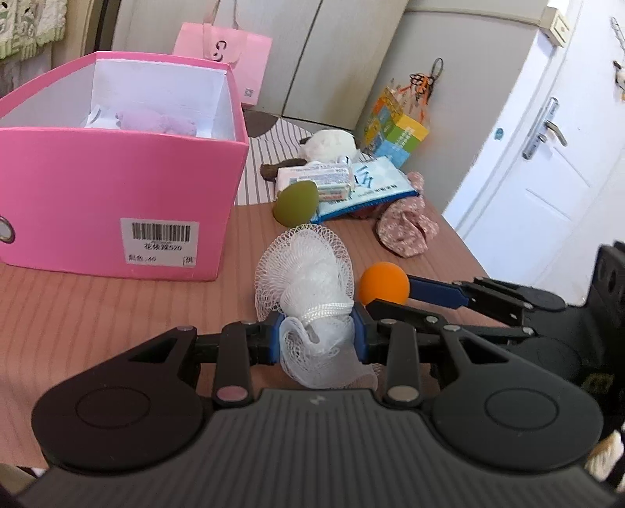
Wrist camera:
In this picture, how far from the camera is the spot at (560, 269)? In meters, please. From the lens, the spot at (560, 269) is about 1.106 m away.
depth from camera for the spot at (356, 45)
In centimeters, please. In this image, the depth of the spot at (356, 45) is roughly 95.8 cm.
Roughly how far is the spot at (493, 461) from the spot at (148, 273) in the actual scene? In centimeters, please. The spot at (493, 461) and the spot at (148, 273) are 20.6 cm apart.
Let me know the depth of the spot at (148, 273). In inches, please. In this image, the depth of the spot at (148, 273) is roughly 7.0 in.
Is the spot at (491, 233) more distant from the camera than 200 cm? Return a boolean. False
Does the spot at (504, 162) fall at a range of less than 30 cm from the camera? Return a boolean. False
